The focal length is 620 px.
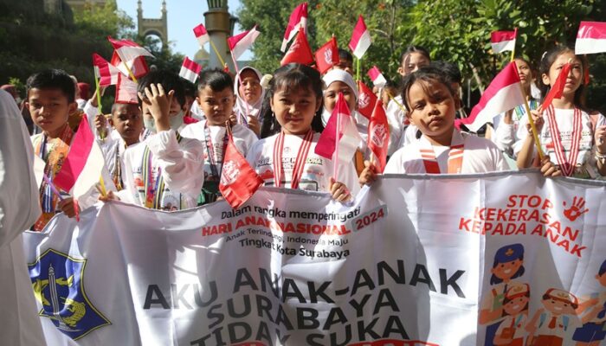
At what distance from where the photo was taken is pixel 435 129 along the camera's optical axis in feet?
11.1

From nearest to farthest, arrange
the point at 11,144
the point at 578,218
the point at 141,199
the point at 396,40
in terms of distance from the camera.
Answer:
the point at 11,144 < the point at 578,218 < the point at 141,199 < the point at 396,40

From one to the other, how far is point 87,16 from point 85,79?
89.8ft

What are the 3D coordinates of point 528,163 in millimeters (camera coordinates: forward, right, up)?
(3414, 1232, 54)

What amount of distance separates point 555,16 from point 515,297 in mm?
5069

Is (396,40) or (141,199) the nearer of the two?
(141,199)

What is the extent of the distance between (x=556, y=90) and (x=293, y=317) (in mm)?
1826

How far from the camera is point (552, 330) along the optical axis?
10.3 ft

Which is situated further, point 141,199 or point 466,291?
point 141,199

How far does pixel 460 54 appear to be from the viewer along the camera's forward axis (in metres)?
8.33

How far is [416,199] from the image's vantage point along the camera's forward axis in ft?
10.4

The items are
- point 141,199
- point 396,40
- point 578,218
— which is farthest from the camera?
point 396,40

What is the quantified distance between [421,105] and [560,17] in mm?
4537

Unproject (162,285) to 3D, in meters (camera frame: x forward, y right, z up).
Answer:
(3.39, -0.76, -0.61)

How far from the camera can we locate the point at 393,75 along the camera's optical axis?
15141 mm

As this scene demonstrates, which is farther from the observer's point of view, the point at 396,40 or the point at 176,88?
the point at 396,40

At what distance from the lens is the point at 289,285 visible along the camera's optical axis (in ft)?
10.6

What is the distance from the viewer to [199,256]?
3.35m

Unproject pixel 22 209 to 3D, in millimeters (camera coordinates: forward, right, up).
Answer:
(2279, -1022, -134)

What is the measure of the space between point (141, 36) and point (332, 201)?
47515mm

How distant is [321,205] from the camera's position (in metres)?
3.26

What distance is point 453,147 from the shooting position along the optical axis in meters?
3.45

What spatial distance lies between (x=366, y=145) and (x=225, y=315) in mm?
1457
